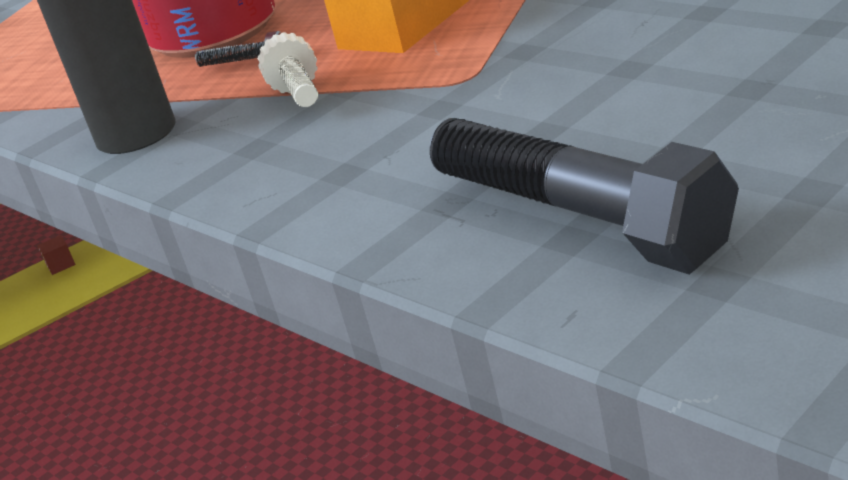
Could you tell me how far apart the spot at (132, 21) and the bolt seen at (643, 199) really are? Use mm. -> 197mm
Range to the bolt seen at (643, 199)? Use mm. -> 275mm
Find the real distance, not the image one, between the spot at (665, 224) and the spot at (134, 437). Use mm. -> 1571mm
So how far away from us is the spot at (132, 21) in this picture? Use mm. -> 395mm
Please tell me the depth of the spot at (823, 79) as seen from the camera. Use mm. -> 346mm
